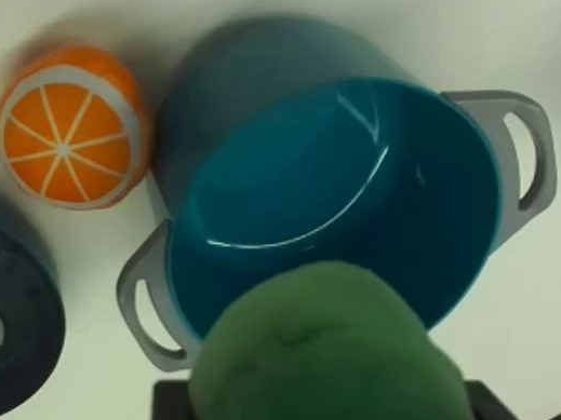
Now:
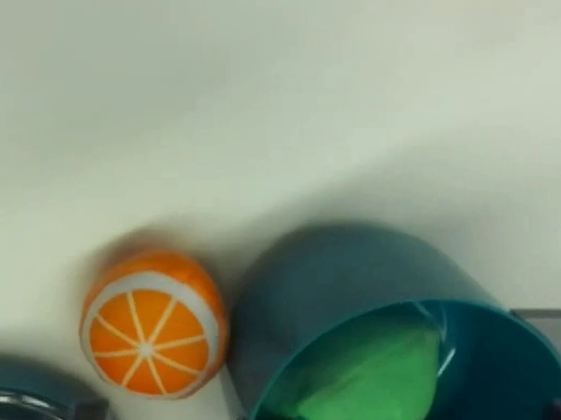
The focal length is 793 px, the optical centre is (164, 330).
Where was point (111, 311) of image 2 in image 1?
[24, 109]
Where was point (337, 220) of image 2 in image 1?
[264, 11]
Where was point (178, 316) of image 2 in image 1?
[95, 112]
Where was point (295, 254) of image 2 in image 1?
[220, 48]
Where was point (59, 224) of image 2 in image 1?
out of view
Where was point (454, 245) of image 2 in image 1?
[386, 37]
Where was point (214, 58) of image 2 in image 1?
out of view
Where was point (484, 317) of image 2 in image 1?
[414, 105]
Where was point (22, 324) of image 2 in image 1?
out of view
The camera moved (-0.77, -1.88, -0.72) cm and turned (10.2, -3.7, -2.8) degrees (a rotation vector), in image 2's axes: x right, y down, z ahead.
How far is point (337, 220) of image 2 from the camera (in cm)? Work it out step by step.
Same point in image 1: (264, 11)
Lens distortion: small
Corrected for the turn = (264, 11) rotated by (-10.2, 3.7, 2.8) degrees = (322, 169)
Shift in y = 169 - 220 = -51 px
Pixels from centre = 169 - 330 = -161 px
Depth = (focal length * move down - pixels from centre * move ahead) / shift = (793 * (-1.88) - (-161) * (-0.72)) / (-51) = (-1490.84 - 115.92) / (-51) = -1606.76 / (-51) = 31.5 cm
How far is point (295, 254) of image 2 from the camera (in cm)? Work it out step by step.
Same point in image 1: (220, 48)
Lens distortion: small
Corrected for the turn = (220, 48) rotated by (-10.2, 3.7, 2.8) degrees = (278, 202)
Shift in y = 202 - 254 = -52 px
Pixels from centre = 202 - 330 = -128 px
Depth = (focal length * move down - pixels from centre * move ahead) / shift = (793 * (-1.88) - (-128) * (-0.72)) / (-52) = (-1490.84 - 92.16) / (-52) = -1583 / (-52) = 30.4 cm
